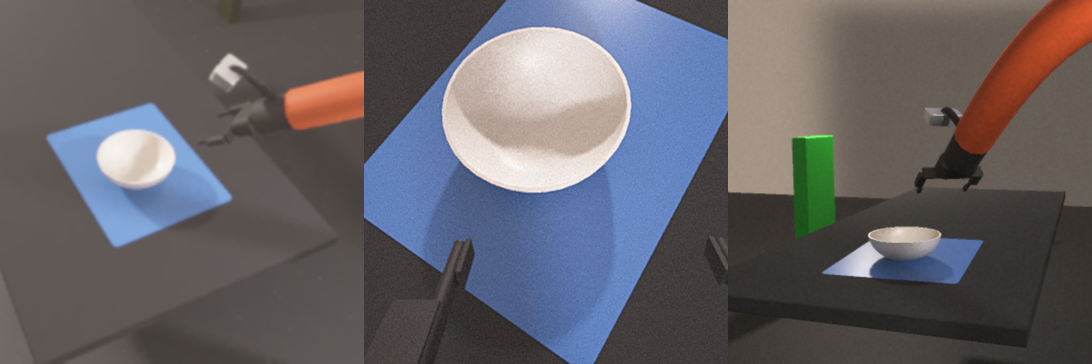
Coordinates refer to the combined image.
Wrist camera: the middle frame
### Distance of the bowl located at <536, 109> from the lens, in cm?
33.6

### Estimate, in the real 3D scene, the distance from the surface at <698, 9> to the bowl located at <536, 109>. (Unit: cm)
22.3

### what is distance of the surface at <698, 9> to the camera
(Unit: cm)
36.9

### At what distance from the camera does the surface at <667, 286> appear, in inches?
10.8

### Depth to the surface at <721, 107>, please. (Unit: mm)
325

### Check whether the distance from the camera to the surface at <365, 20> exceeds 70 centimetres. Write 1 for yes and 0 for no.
0

